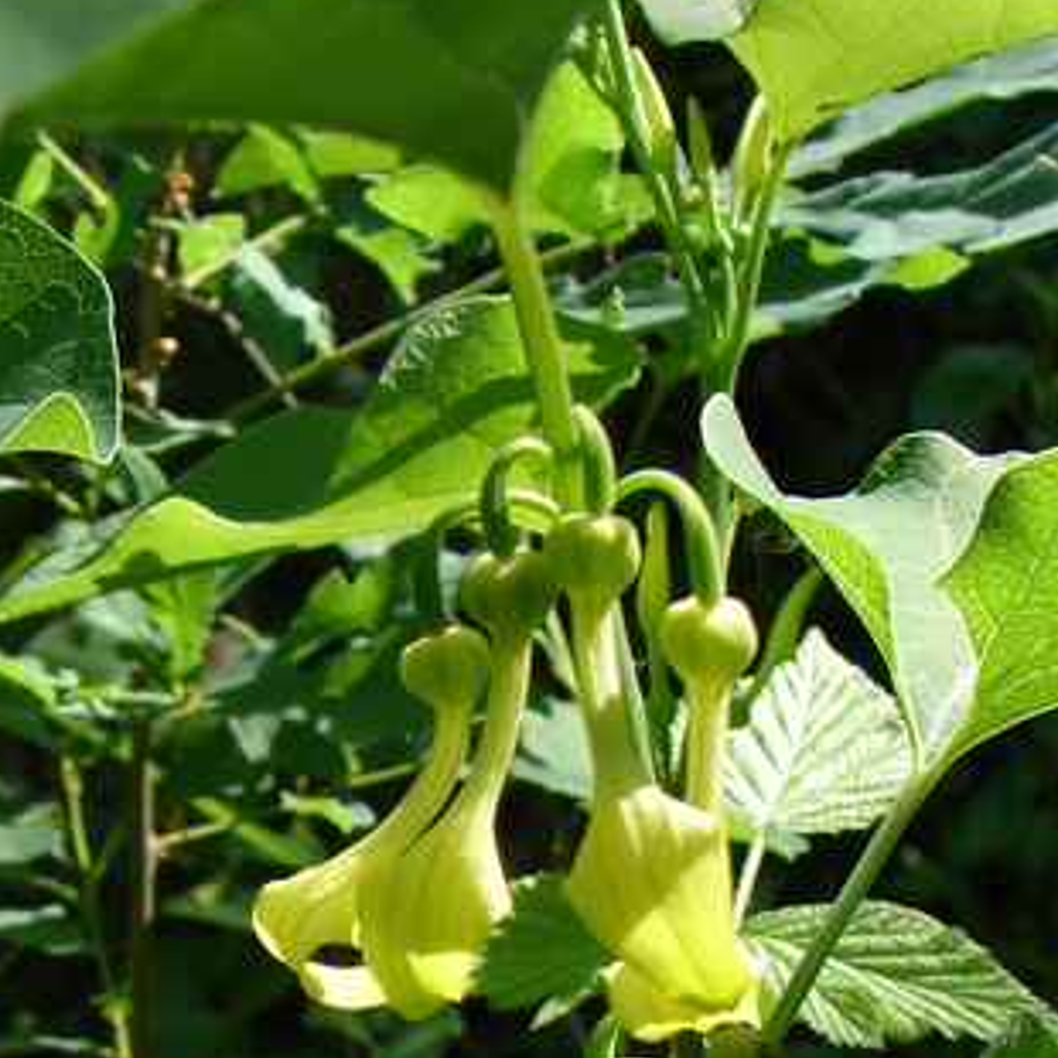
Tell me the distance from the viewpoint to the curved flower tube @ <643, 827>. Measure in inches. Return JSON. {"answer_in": 7.5}
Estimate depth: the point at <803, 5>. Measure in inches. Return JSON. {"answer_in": 8.5}
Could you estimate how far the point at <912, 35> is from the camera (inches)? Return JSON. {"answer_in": 8.5}
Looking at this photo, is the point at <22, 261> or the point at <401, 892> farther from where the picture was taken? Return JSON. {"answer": "point at <22, 261>"}
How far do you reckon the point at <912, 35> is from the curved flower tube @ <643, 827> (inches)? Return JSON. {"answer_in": 2.4}
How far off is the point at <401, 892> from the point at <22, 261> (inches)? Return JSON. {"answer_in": 2.4}
